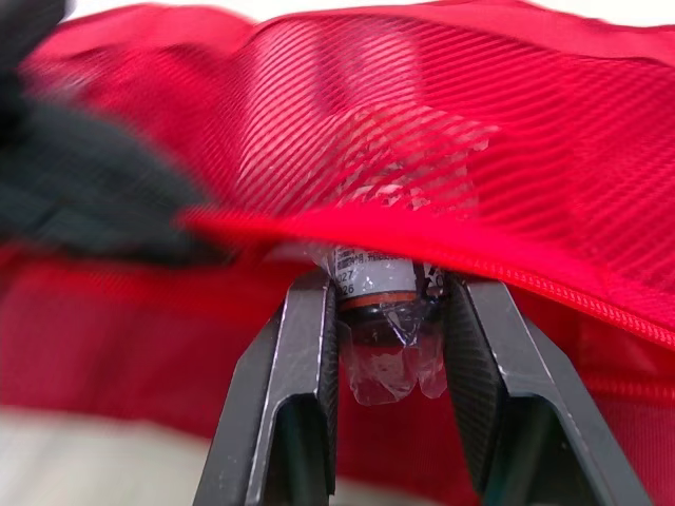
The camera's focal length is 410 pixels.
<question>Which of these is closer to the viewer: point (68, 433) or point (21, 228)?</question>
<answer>Pretty sure it's point (21, 228).</answer>
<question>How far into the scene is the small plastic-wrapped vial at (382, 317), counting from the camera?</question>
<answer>Approximately 80 mm.</answer>
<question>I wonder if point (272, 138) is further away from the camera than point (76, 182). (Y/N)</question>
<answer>Y</answer>
